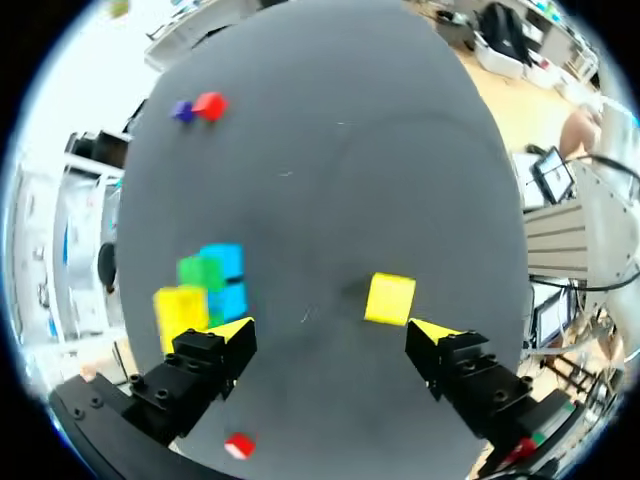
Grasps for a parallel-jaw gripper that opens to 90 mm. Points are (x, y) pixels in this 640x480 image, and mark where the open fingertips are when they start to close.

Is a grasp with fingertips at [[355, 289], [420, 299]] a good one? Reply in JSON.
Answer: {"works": true}

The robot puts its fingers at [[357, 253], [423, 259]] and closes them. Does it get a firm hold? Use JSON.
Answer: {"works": false, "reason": "slips"}

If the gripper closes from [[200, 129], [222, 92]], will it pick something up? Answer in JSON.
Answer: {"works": true}

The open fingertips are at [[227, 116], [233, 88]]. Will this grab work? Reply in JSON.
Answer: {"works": false, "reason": "slips"}

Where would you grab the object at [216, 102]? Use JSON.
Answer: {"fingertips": [[202, 131], [225, 90]]}

